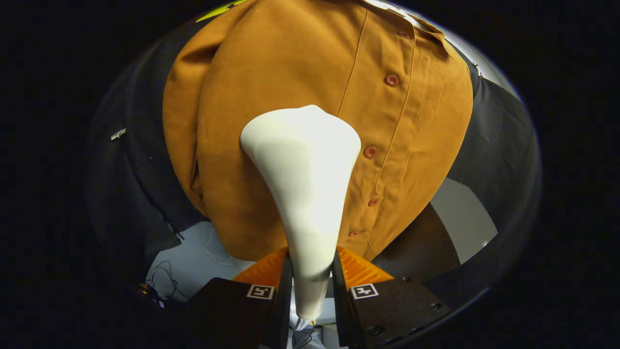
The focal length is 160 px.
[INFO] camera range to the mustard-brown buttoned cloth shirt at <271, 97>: 0.11 meters
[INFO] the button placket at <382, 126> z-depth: 0.14 meters
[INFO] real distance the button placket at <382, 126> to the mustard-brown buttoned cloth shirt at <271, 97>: 0.11 meters
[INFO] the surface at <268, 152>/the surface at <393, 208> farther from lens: the surface at <393, 208>
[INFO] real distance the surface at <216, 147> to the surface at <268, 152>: 0.05 meters
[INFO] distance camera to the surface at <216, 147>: 0.12 meters
